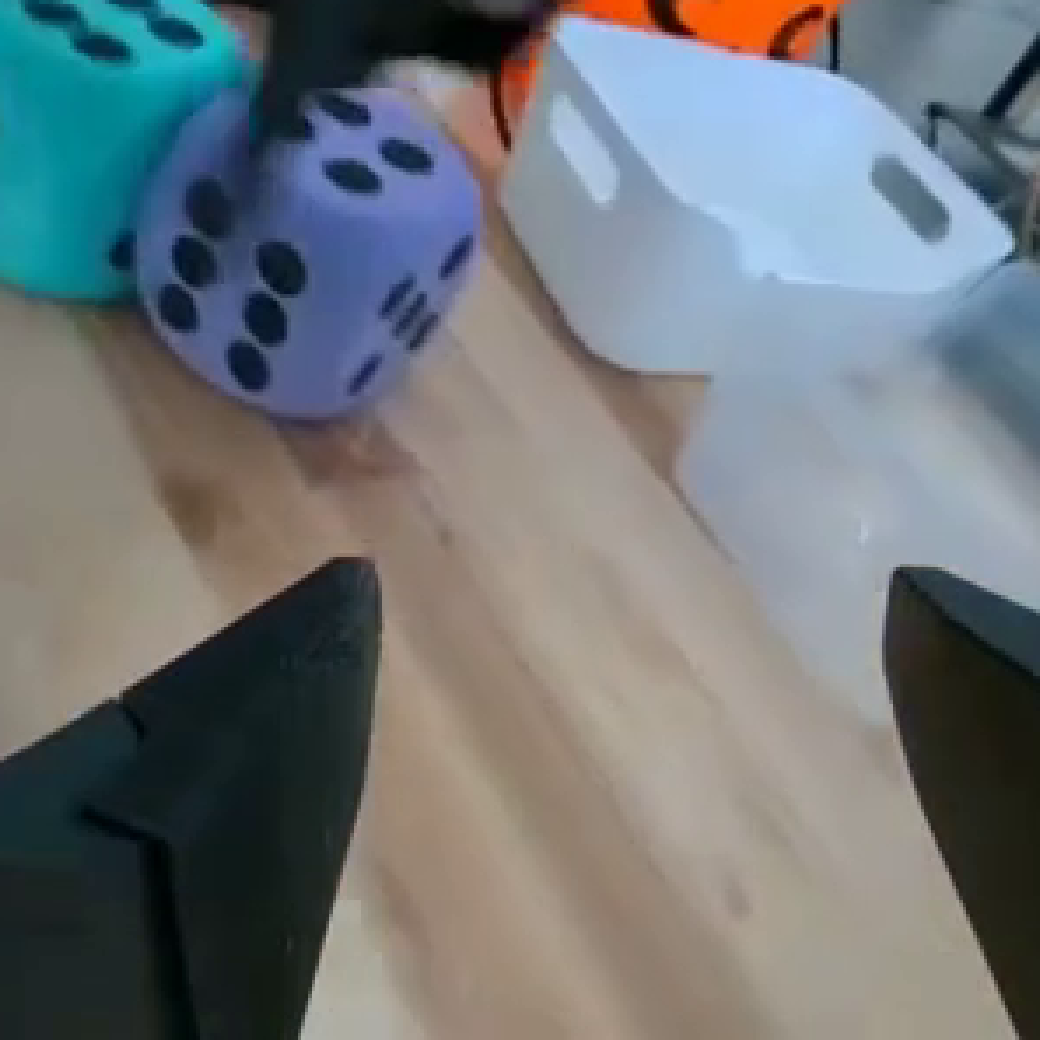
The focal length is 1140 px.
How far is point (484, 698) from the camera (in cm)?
31.1
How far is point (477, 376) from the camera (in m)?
0.41
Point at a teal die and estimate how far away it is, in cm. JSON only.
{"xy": [75, 54], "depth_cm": 30.5}
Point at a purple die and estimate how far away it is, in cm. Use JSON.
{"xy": [299, 292], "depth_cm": 31.6}
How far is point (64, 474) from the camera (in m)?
0.31
